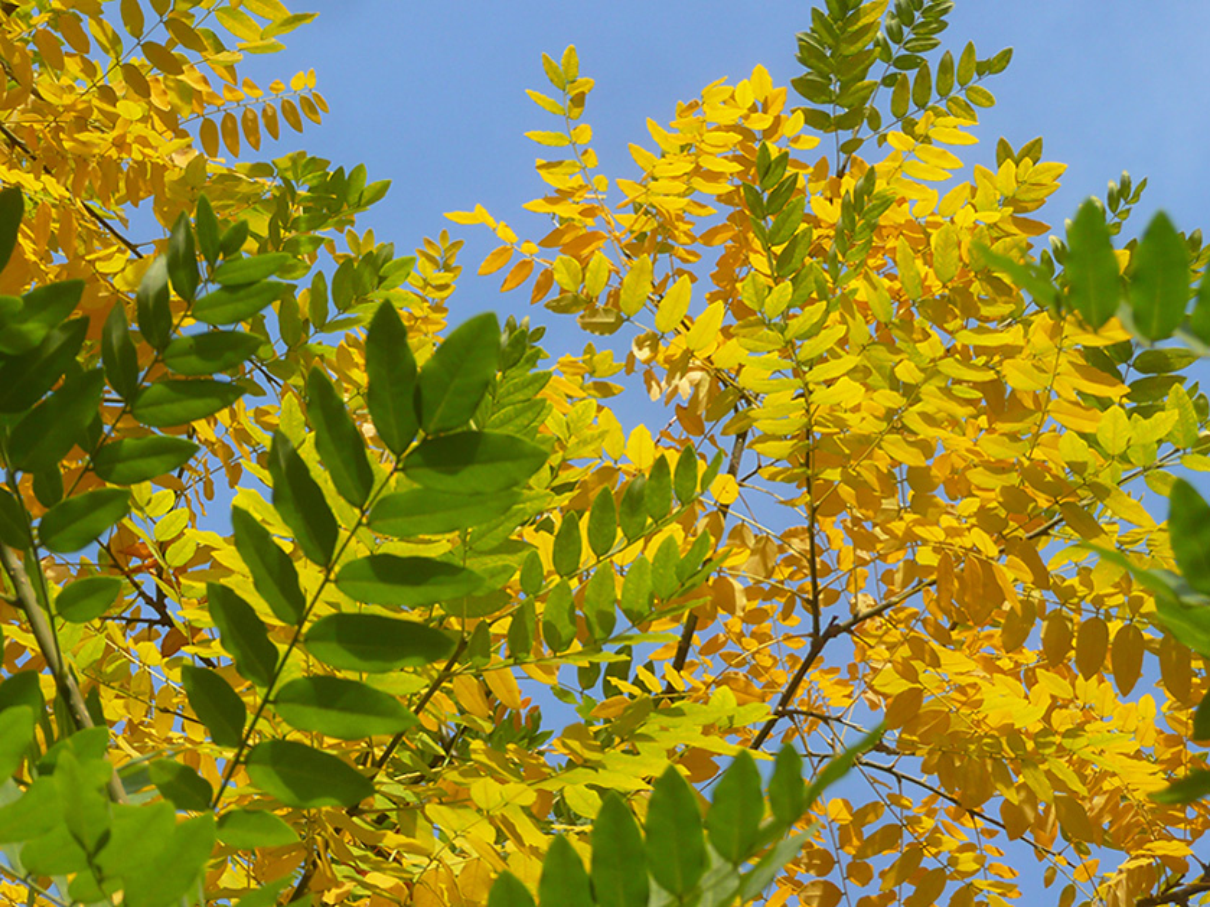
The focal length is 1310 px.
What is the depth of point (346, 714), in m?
0.383
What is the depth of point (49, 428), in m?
0.406
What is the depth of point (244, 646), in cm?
38.7
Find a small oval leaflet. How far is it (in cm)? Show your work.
Pixel: (375, 642)
Endpoints: (306, 639), (453, 646)
Span in the image = sqrt((453 - 306)**2 + (646 - 639)**2) = 147 px
Actual span ~ 4.3 cm
Distance = focal length * actual span / span in the image = 1310 * 4.3 / 147 = 38.3 cm
